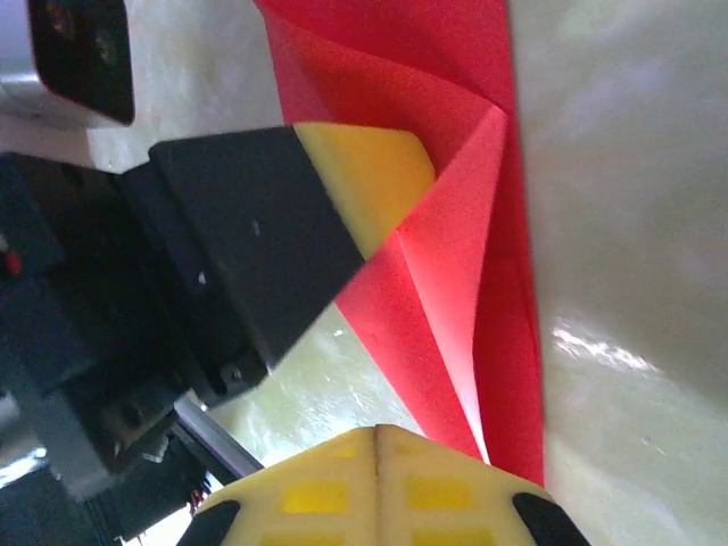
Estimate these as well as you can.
How far is the spot at pixel [490, 178] from where the picture was taken in millimeters?
117 mm
Which is closer to the camera if you compare the spot at pixel [443, 84] and the spot at pixel [199, 468]?
the spot at pixel [443, 84]
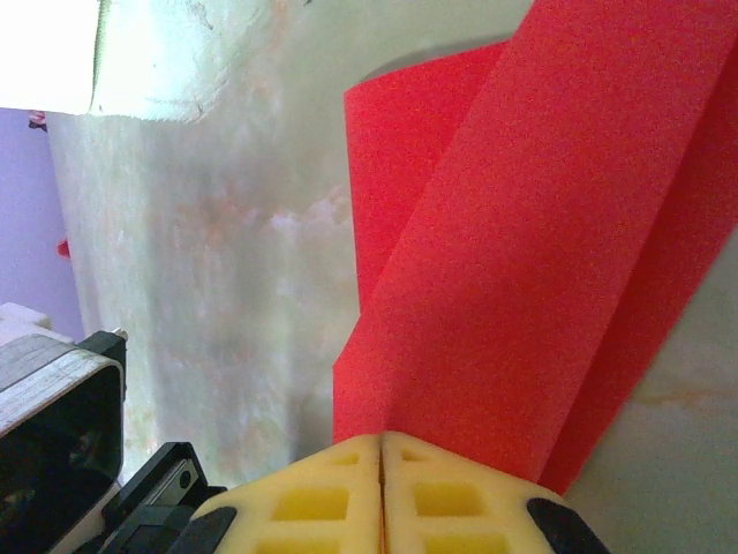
How far is the spot at pixel [162, 386] from where the picture was taken in millimeters?
291 mm
Which is closer to the camera if you compare the spot at pixel [91, 65] and the spot at pixel [225, 253]?
the spot at pixel [225, 253]
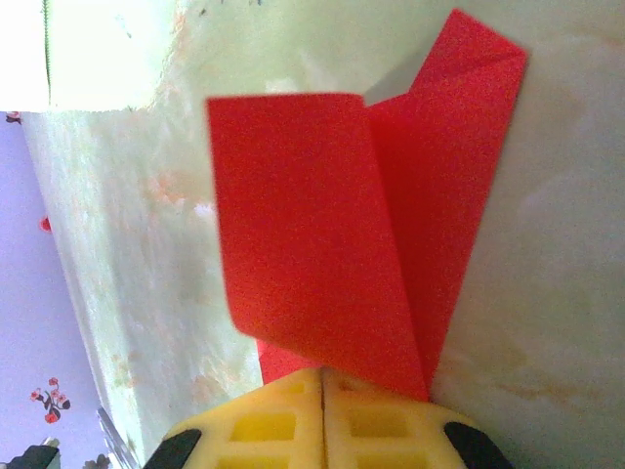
How far is the spot at pixel [27, 198] from where the picture was taken in millimeters?
590 mm
Which is closer to the camera if you compare the spot at pixel [437, 319] and the spot at pixel [141, 67]?
the spot at pixel [437, 319]
